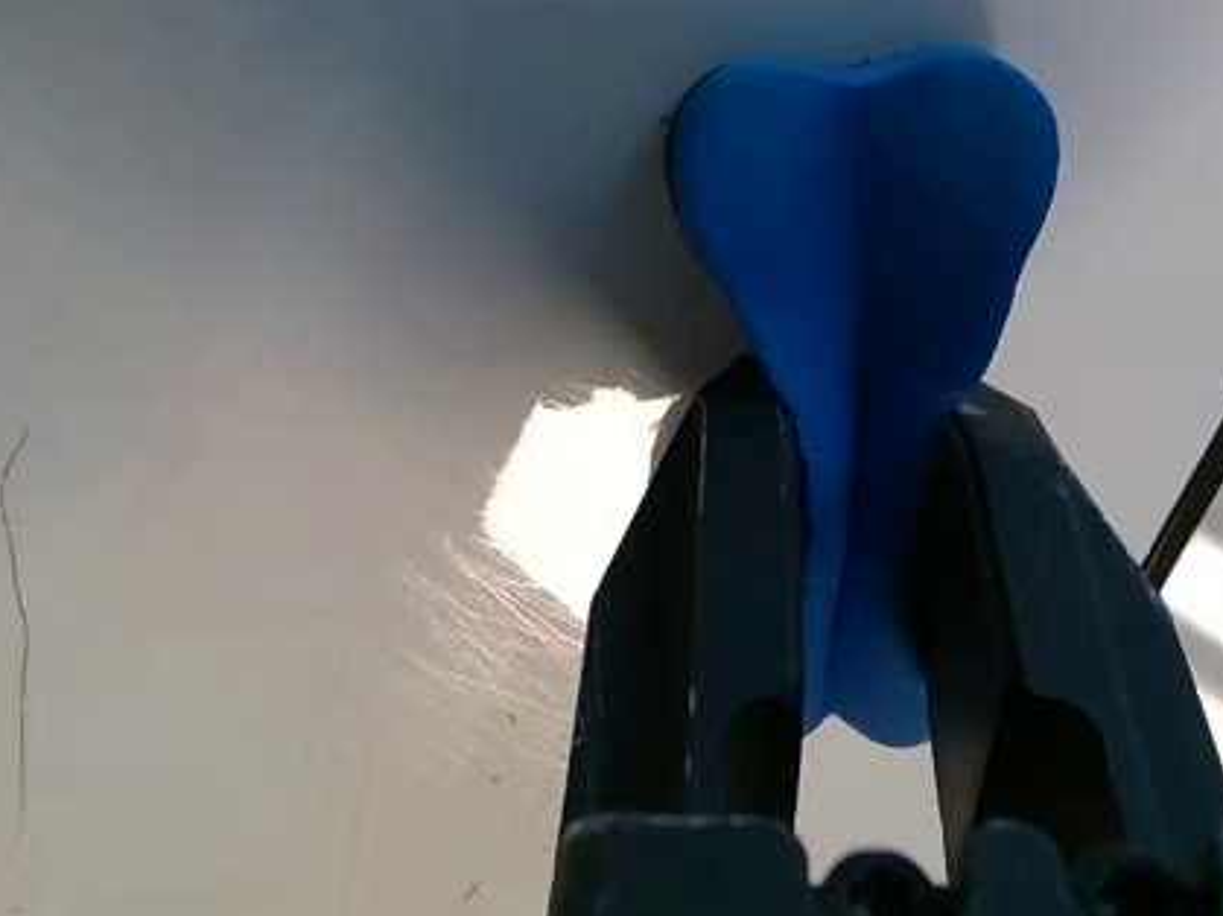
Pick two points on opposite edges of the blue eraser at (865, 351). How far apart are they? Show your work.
True size ≈ 6.8 cm
Endpoints: (865, 65), (865, 733)
Size in pixels = 733 − 65 = 668 px
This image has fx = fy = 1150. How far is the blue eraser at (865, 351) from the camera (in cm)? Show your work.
Distance from the camera = focal length × true size / size in pixels = 1150 × 6.8 / 668 = 11.7 cm
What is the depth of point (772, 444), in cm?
9.9
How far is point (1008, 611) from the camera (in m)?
0.086
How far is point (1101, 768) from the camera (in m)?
0.077
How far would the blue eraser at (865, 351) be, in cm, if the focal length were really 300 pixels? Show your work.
Distance from the camera = focal length × true size / size in pixels = 300 × 6.8 / 668 = 3.1 cm
